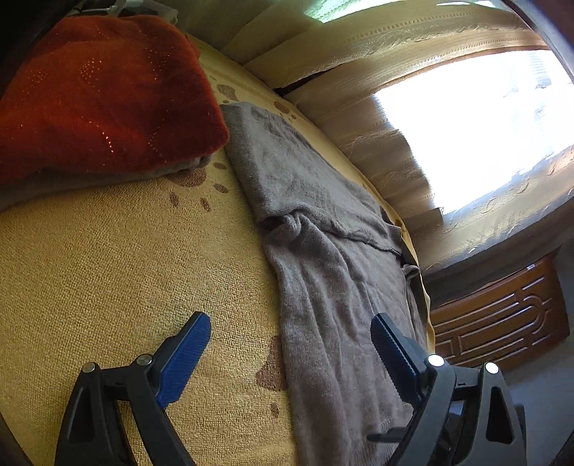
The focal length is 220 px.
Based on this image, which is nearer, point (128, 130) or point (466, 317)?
point (128, 130)

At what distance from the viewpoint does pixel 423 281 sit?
909mm

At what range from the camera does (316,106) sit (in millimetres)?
388

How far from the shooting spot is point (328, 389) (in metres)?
0.14

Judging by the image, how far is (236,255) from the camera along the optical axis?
0.16 meters

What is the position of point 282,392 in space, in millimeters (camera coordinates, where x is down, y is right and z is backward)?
(98, -5, -132)

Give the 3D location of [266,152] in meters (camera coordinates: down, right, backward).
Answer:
(-0.100, -0.024, -0.206)

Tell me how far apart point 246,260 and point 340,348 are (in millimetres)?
117

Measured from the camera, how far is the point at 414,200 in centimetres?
60.9

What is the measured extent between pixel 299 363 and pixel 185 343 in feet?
0.30

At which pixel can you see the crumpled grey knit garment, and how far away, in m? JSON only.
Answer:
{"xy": [323, 251], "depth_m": 0.214}

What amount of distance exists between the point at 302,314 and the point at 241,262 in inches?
2.40

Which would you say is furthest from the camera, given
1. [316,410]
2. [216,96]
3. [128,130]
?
[216,96]

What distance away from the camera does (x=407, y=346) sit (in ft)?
0.25

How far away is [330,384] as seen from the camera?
143 millimetres

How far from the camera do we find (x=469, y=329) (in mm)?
1362

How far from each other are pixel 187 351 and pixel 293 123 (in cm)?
38.6

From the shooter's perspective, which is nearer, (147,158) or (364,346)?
(147,158)
